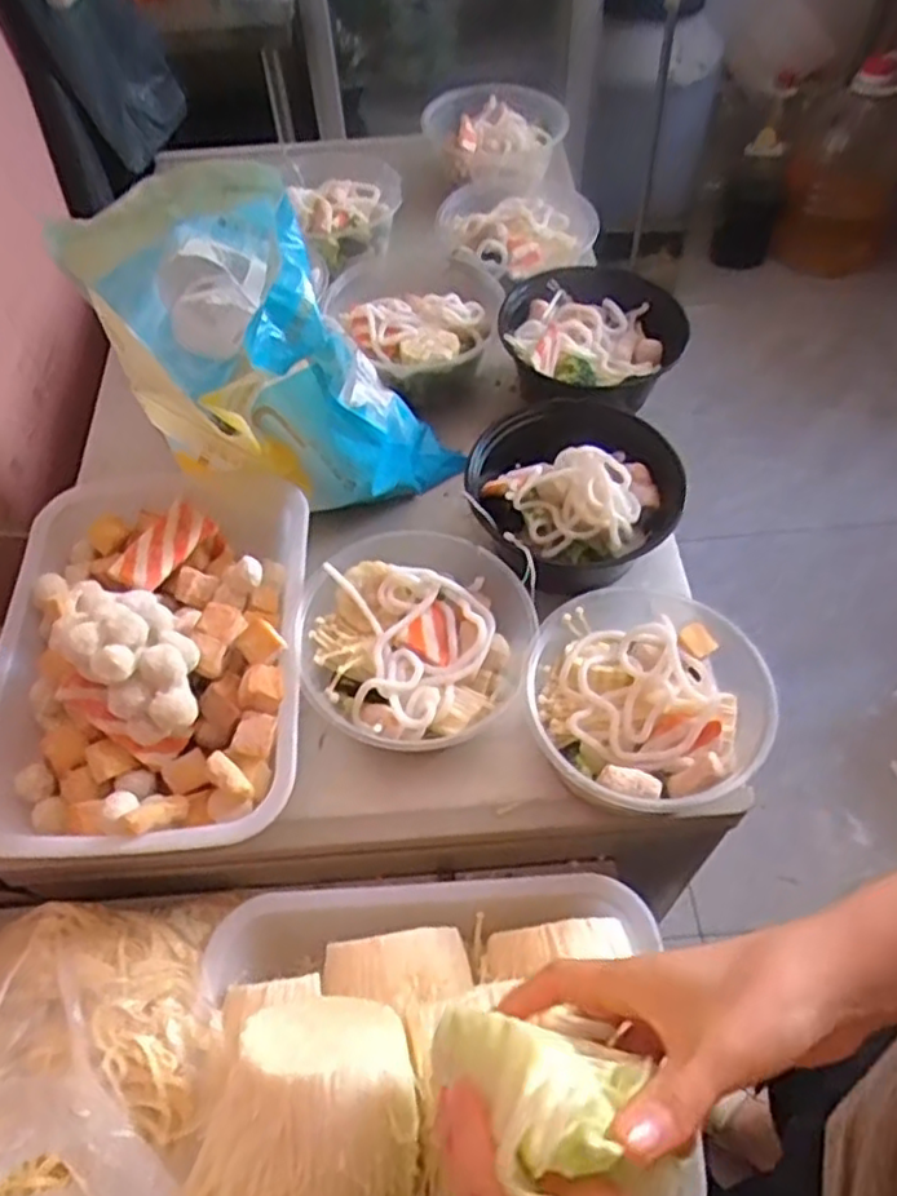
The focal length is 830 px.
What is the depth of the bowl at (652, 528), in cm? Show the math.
Opposite edges: (464, 491), (686, 491)
Actual size ≈ 18.0 cm
Size in the image = 686 - 464 = 222 px
Distance from the camera = focal length × actual size / size in the image = 830 × 18.0 / 222 = 67.3 cm
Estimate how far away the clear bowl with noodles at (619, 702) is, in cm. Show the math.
Opposite edges: (527, 700), (778, 700)
Actual size ≈ 16.8 cm
Size in the image = 778 - 527 = 251 px
Distance from the camera = focal length × actual size / size in the image = 830 × 16.8 / 251 = 55.6 cm
